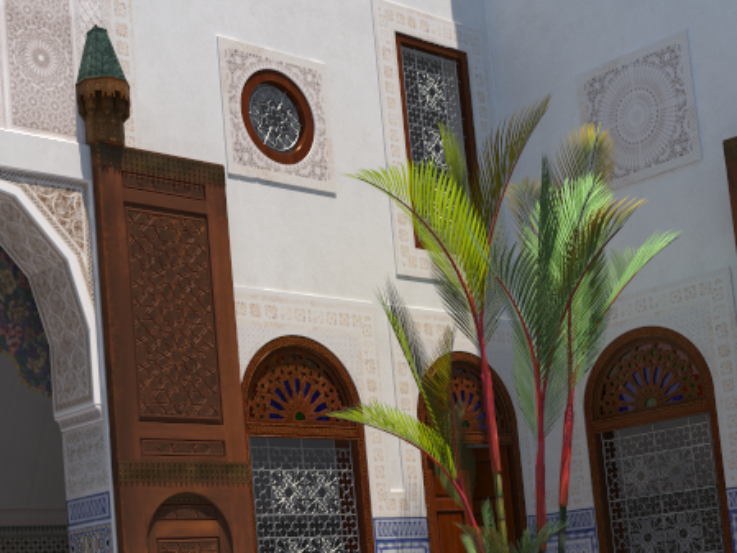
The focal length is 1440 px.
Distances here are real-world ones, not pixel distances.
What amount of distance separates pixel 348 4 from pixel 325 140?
2.21 ft

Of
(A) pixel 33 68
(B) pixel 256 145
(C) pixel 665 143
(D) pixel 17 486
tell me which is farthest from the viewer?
(D) pixel 17 486

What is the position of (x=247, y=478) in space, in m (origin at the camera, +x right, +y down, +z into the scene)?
(-0.44, 0.74, 5.19)

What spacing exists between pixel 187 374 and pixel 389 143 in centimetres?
164

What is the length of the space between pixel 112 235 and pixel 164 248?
230mm

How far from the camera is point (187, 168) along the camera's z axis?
535 cm

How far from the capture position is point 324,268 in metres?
5.83

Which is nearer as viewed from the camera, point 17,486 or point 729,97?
point 729,97

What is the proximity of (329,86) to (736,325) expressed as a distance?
1.91m

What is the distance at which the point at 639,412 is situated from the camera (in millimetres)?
6106

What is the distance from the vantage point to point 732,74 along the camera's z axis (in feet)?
19.6

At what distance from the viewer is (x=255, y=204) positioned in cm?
564

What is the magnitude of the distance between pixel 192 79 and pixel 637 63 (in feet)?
6.38

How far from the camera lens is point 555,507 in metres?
6.33

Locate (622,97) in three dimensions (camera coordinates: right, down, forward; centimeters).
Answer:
(107, -75, 633)

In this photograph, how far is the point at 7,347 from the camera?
198 inches

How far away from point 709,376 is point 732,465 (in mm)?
372

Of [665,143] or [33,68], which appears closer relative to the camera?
[33,68]

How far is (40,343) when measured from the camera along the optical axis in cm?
512

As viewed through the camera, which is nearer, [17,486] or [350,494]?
[350,494]

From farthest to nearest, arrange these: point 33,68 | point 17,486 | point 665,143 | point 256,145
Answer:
point 17,486
point 665,143
point 256,145
point 33,68

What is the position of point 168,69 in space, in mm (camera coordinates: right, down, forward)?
(-755, -769, 5493)

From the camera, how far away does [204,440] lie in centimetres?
511
